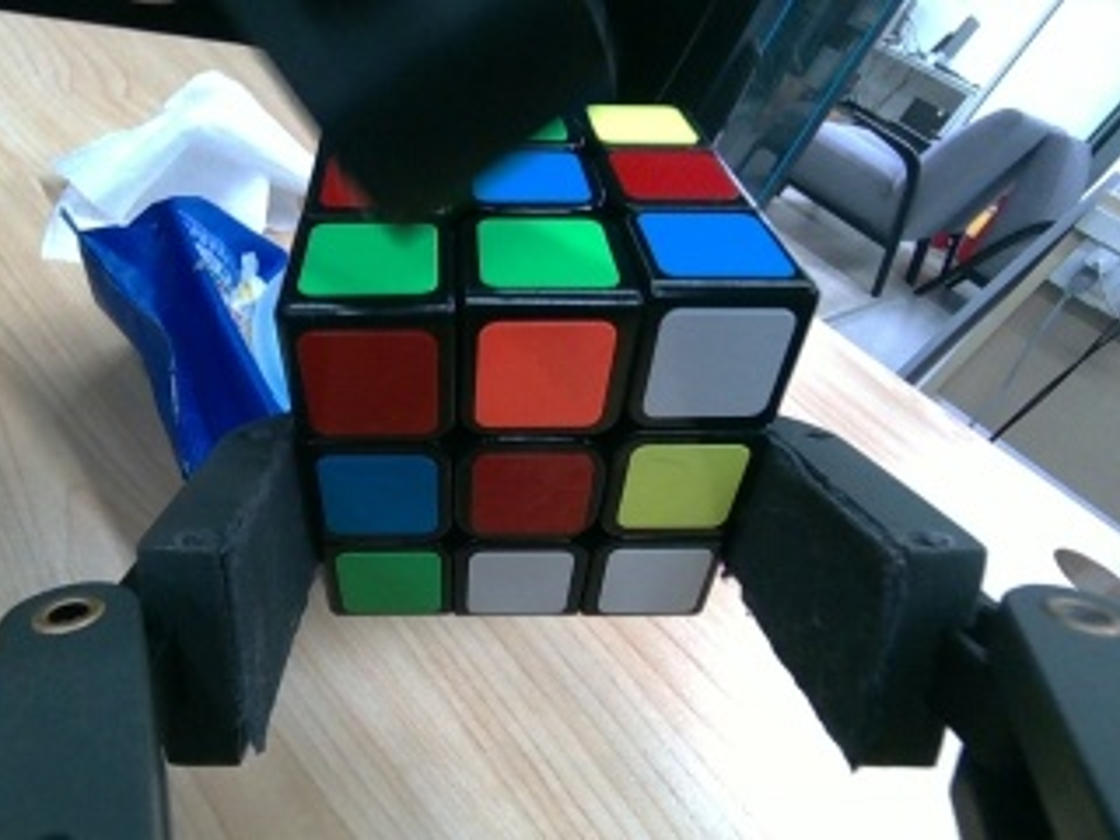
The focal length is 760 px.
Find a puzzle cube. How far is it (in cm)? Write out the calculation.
Position in the image: (516, 376)
Opposite edges: (288, 360), (792, 360)
Apparent size = 792 - 288 = 504 px
Real size ≈ 5.4 cm
Distance = focal length × real size / apparent size = 760 × 5.4 / 504 = 8.1 cm
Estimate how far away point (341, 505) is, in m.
0.09
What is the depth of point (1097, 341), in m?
1.27
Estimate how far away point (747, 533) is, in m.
0.09
